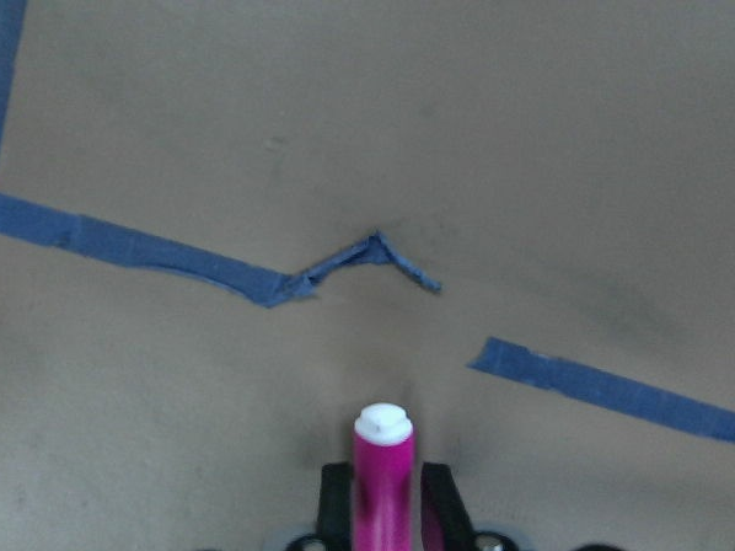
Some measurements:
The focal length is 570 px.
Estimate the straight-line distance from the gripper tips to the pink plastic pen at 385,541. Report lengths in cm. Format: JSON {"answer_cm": 1.4}
